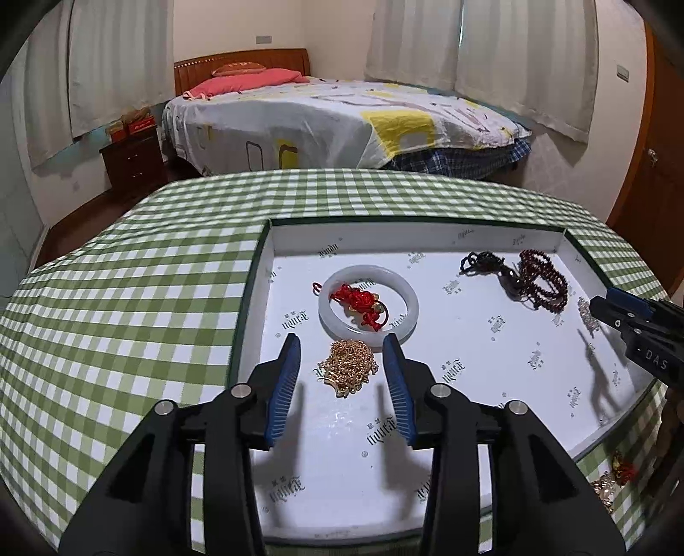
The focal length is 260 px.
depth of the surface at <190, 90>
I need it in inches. 58.7 inches
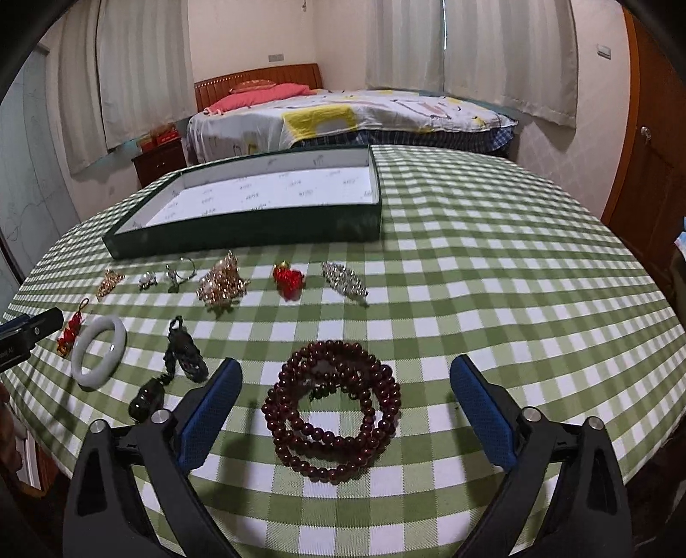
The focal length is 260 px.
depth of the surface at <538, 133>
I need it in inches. 41.9 inches
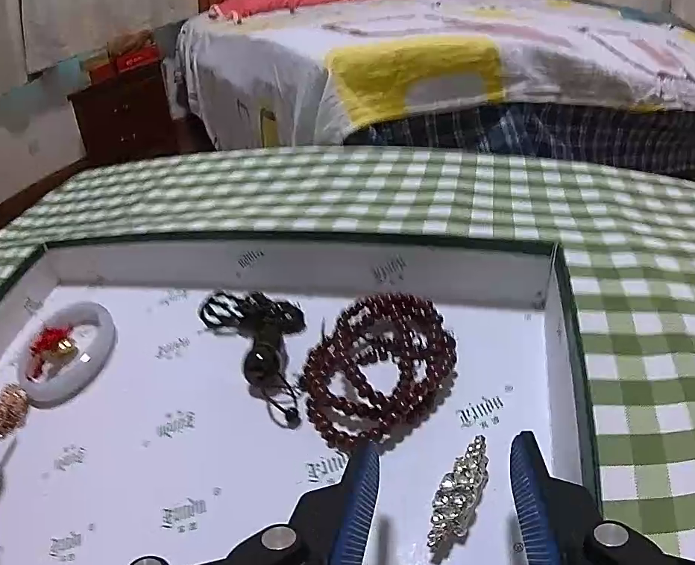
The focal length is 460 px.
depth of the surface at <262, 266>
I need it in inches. 9.3 inches
